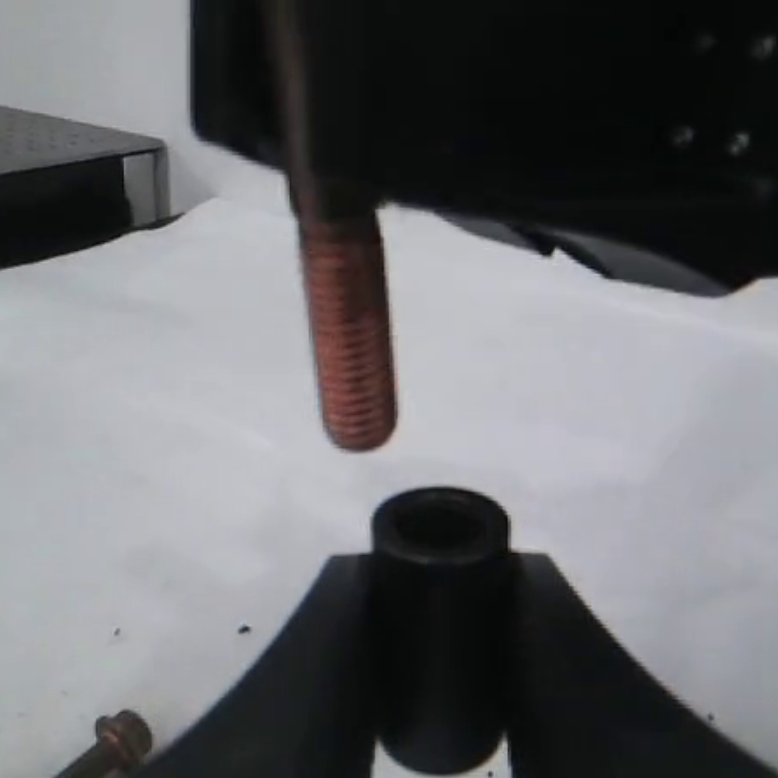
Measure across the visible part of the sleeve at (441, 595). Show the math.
Physical size ≈ 3.6 cm
Edge pixels: (432, 775), (447, 488)
Apparent size = √((447 − 432)² + (775 − 488)²) = 287 px
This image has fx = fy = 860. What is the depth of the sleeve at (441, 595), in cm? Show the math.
Depth = focal length × physical size ÷ apparent size = 860 × 3.6 ÷ 287 = 10.8 cm
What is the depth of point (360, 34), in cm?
8.3
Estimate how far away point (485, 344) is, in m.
0.616
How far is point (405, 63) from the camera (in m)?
0.085
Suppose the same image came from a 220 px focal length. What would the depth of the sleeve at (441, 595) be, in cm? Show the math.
Depth = focal length × physical size ÷ apparent size = 220 × 3.6 ÷ 287 = 2.8 cm
